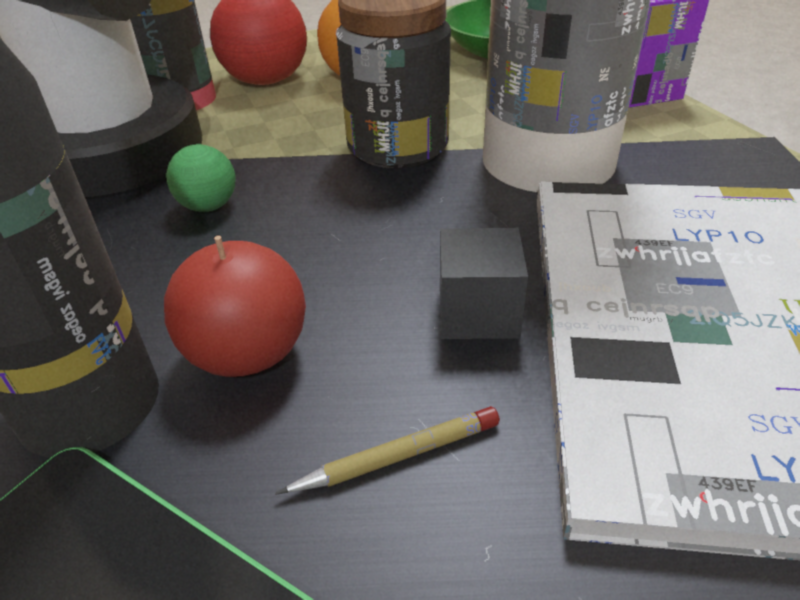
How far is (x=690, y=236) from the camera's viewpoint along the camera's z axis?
13.38 inches

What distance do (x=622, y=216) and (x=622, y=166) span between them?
84 millimetres

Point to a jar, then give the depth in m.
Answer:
[395,79], 0.388 m

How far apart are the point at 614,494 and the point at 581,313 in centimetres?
9.5

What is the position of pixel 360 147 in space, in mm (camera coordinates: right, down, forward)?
(-26, -101, 427)

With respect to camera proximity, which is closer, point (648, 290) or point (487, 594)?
point (487, 594)

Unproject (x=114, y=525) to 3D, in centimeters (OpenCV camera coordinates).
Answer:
(-10.2, 8.0, 23.0)

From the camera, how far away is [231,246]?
0.908 feet

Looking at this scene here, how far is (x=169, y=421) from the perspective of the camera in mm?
276

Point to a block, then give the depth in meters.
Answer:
(482, 283), 0.285 meters

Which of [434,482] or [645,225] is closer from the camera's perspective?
[434,482]

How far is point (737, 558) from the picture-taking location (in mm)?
222

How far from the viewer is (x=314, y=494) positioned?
24.7 cm

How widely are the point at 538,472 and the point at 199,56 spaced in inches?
16.21

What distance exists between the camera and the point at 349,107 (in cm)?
41.6

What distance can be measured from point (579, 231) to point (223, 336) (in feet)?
0.64

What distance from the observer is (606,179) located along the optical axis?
1.348ft

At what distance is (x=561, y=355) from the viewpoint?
278mm

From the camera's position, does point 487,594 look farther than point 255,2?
No
